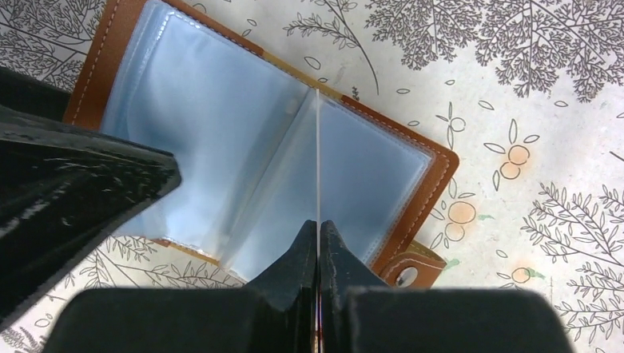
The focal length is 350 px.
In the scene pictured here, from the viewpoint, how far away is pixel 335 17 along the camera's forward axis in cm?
15.8

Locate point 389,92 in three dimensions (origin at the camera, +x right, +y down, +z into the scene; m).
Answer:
(0.036, -0.039, 0.159)

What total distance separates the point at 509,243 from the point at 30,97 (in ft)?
0.71

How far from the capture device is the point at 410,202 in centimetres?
15.0

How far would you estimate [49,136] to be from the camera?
0.09 metres

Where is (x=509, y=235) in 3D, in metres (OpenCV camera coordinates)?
(0.095, 0.028, 0.161)

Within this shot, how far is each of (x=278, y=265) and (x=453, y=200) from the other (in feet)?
0.34

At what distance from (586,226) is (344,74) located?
0.13 metres

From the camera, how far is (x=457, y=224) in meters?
0.16

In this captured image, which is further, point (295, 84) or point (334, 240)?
point (295, 84)

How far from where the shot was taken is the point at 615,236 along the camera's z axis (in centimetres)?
15.6

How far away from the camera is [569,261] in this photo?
16.0 cm

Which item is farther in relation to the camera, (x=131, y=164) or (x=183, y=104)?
(x=183, y=104)

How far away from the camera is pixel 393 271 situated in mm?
153

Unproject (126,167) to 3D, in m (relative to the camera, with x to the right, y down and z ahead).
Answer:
(-0.062, -0.003, 0.117)

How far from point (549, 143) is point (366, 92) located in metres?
0.09

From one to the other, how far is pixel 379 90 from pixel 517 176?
0.08m

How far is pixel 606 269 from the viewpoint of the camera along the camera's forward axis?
0.520ft

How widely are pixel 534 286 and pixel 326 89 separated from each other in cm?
13.8

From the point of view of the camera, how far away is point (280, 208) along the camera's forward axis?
16.1 centimetres

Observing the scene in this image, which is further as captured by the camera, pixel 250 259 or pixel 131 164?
pixel 250 259
